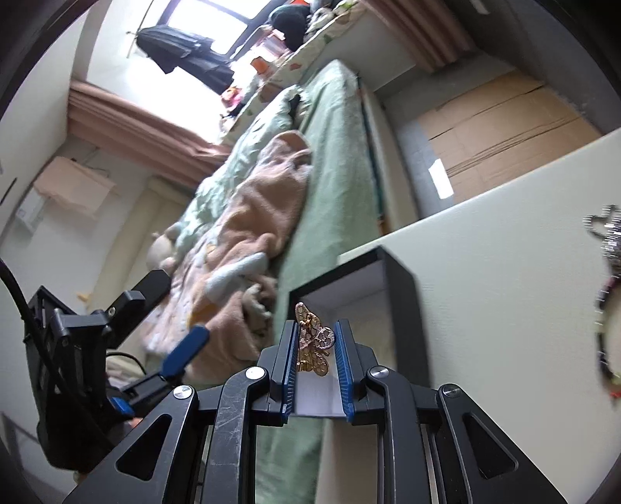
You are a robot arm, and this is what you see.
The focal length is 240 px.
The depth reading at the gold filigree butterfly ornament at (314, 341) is 0.122 meters.
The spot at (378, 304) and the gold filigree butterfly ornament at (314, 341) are 0.107 meters apart.
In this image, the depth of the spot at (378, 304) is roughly 0.211 meters.
